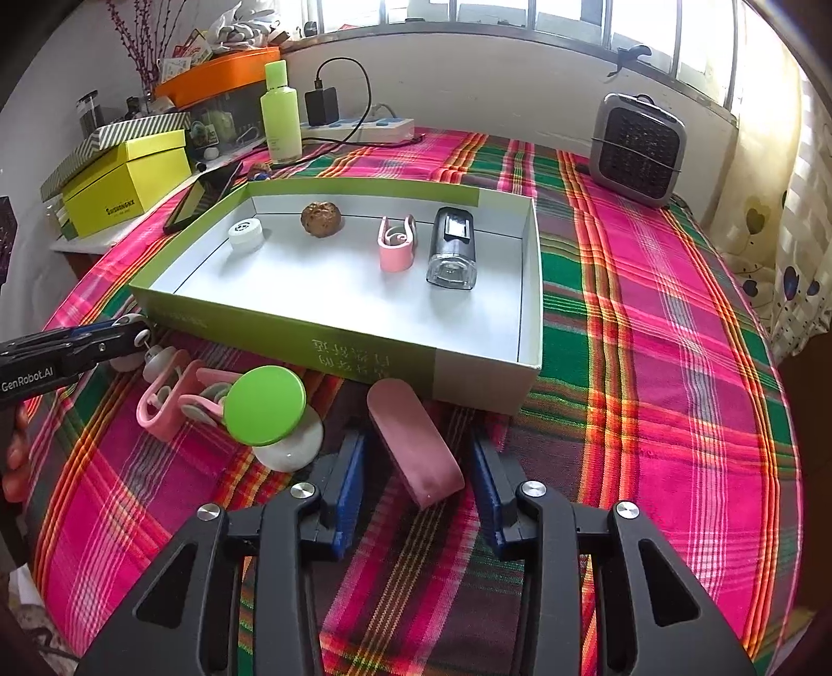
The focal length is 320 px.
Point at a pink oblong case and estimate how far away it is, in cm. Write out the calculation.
Pixel: (414, 441)
Endpoints: (389, 451), (436, 427)
Apparent size = √((436 − 389)² + (451 − 427)²) = 53 px
Actual size ≈ 1.8 cm
Depth = focal length × actual size ÷ apparent size = 320 × 1.8 ÷ 53 = 10.9 cm
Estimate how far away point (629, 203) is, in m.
0.29
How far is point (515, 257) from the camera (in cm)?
19.9
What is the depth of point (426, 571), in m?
0.09
